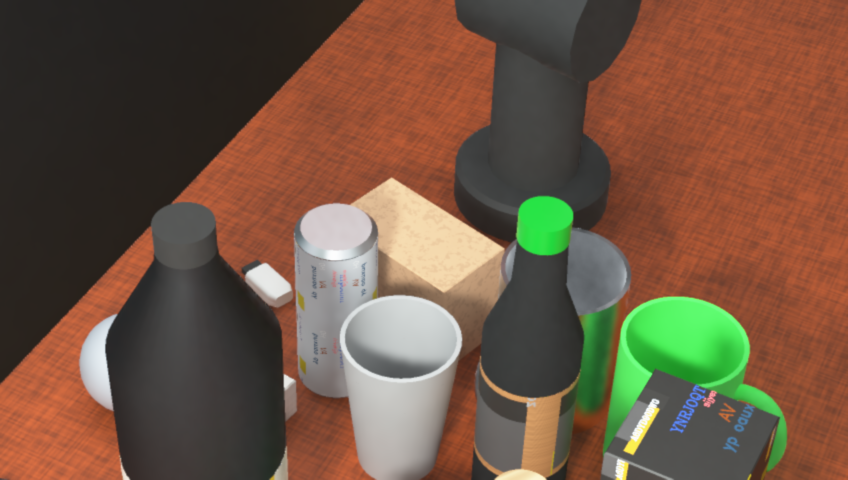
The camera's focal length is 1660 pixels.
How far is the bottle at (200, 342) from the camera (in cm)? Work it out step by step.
True size: about 8.6 cm
Edges: (105, 346), (281, 339)
Size in the image = sqrt((281 - 105)^2 + (346 - 339)^2) = 176 px
Distance = focal length * true size / size in the image = 1660 * 8.6 / 176 = 81.1 cm
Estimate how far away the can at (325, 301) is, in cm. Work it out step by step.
True size: about 4.8 cm
Edges: (296, 301), (370, 301)
Size in the image = 370 - 296 = 74 px
Distance = focal length * true size / size in the image = 1660 * 4.8 / 74 = 107.7 cm
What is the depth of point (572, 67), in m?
1.118
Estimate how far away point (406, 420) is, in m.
1.010
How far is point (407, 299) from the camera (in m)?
1.034
